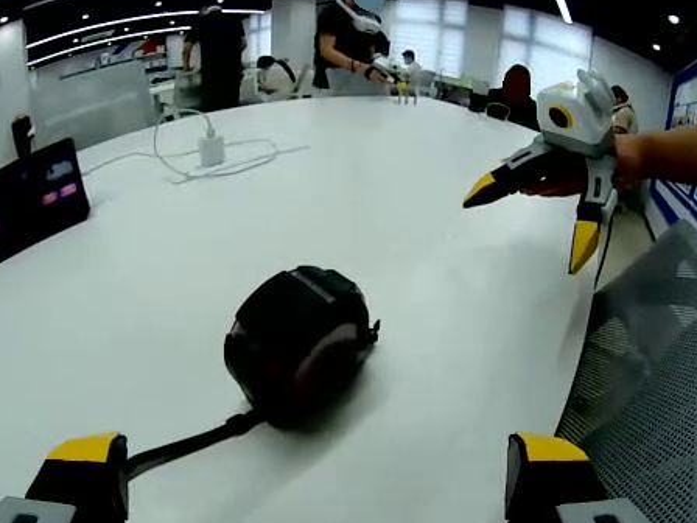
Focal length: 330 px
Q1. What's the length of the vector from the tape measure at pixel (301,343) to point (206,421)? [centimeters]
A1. 10.0 centimeters

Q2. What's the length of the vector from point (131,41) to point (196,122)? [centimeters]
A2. 616.7 centimeters

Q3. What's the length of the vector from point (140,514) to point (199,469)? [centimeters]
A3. 5.1 centimeters

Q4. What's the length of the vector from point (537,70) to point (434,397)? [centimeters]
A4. 536.7 centimeters

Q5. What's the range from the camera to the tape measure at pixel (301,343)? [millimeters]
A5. 149 millimeters

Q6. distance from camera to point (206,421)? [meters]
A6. 0.181 meters

